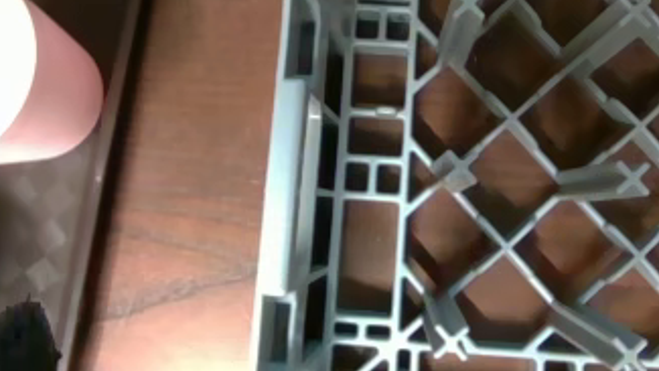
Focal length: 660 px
Q: Let me know the depth of point column 128, row 69. In inches, please. Answer in JSON.
A: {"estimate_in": 12.2}
Q: How far does the camera sit from point column 290, row 339 in inches? Answer in JSON.
A: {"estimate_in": 8.4}
Q: Please compare point column 453, row 351 and point column 149, row 270 and say which is nearer to the camera. Answer in JSON.
A: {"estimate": "point column 453, row 351"}
